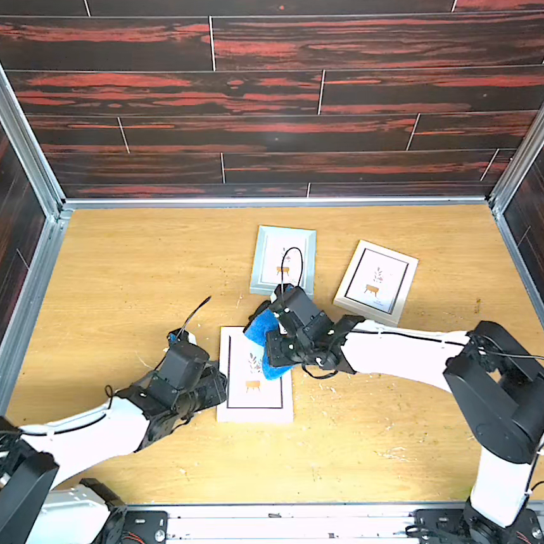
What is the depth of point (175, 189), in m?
1.236
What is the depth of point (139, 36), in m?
0.901
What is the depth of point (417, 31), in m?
0.899
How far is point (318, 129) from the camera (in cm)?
107.5
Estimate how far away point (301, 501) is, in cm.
78.5
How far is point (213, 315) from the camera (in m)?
1.017
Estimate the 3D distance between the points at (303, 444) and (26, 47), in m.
0.931
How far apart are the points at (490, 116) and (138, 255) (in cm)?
88.3
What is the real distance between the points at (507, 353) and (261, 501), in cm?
50.4
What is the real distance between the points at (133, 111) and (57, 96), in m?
0.164
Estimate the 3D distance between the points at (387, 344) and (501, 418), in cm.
15.7
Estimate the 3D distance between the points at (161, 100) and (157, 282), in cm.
40.8
